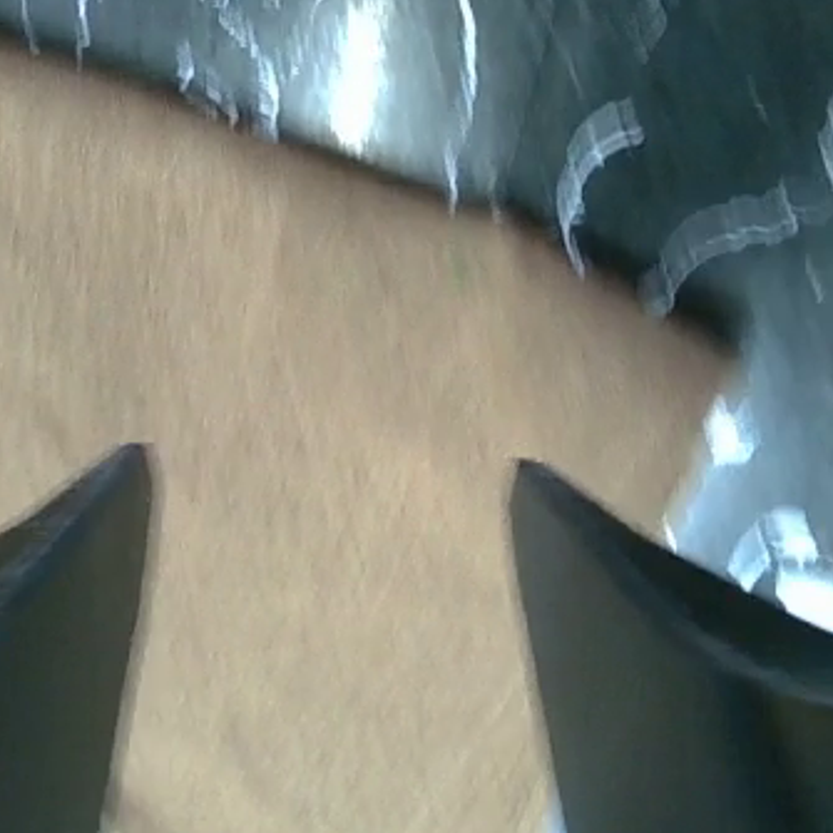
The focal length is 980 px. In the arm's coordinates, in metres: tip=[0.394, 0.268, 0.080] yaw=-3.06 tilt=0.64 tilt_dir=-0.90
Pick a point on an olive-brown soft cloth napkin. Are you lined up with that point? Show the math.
Olive-brown soft cloth napkin: at (11, 267)
Where the gripper would land if lowered vertically: (452, 339)
Error right in the image ~ -0.117 m
Error up in the image ~ 0.006 m
Image right, in the arm's axes = (cos(yaw), sin(yaw)) = (cos(-3.06), sin(-3.06)) = (-0.997, -0.082)
Image up, in the arm's axes = (-sin(yaw), cos(yaw)) = (0.082, -0.997)
Move = error right * image right + error up * image up = -0.117 * (-0.997, -0.082) + 0.006 * (0.082, -0.997) = (0.117, 0.004) m
New position = tip + move = (0.394, 0.268) + (0.117, 0.004) = (0.511, 0.272) m
Distance to move = sqrt(0.117**2 + 0.004**2) = 0.117 m
Lined up (within 0.02 m)? 0.117 >= 0.02, so no
